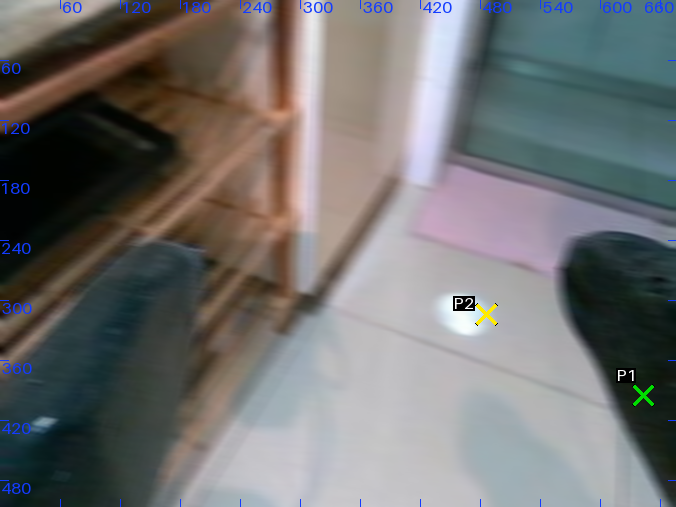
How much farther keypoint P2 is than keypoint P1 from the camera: 982 mm.
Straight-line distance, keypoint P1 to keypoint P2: 1014 mm.
